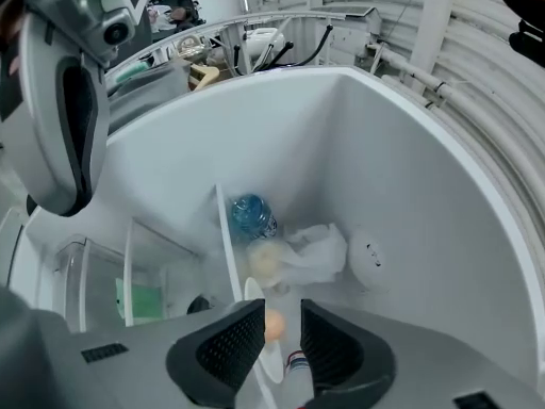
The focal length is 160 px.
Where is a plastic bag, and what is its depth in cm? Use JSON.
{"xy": [309, 256], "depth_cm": 29.2}
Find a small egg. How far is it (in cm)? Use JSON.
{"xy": [274, 318], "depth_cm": 20.0}
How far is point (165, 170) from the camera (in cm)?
21.0
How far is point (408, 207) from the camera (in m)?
0.15
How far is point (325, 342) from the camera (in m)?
0.07
